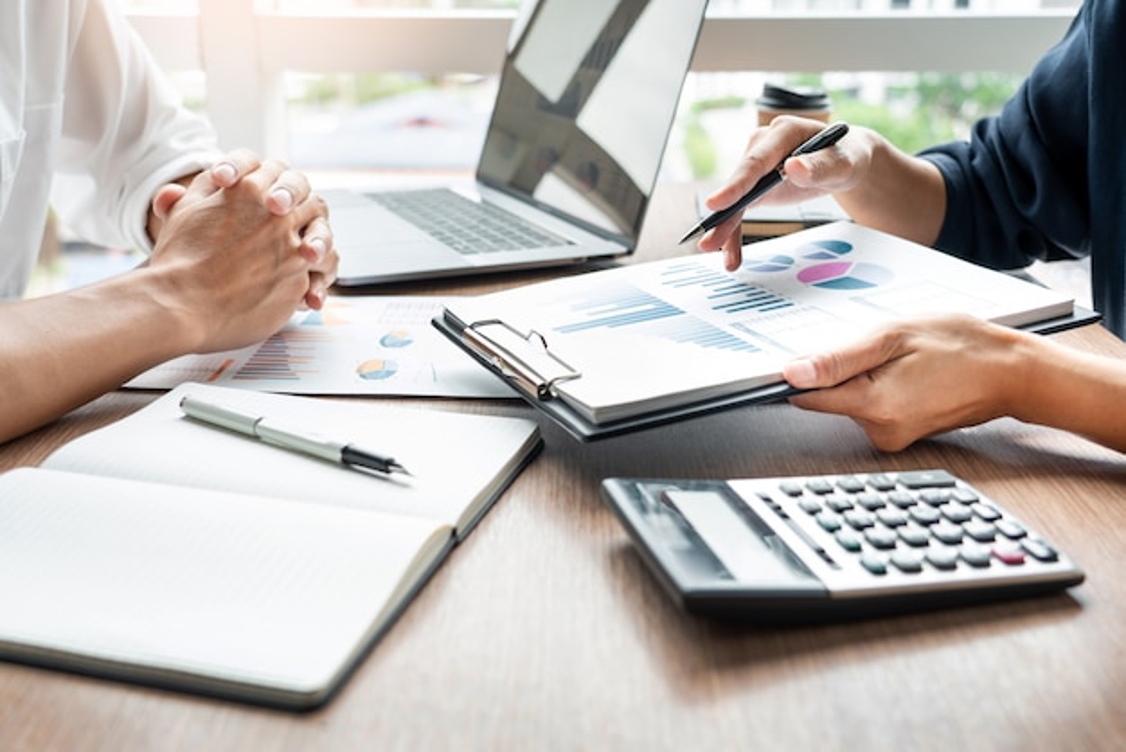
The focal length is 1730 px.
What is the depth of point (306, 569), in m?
0.627
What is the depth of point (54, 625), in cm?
60.5
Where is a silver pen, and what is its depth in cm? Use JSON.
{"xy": [288, 436], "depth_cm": 72.0}
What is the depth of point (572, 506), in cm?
70.1
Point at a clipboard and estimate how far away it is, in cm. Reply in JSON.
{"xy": [720, 321], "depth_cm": 79.4}
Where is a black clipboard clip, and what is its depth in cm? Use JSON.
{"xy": [518, 357], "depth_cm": 75.9}
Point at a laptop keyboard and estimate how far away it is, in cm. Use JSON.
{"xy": [466, 222], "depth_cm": 107.9}
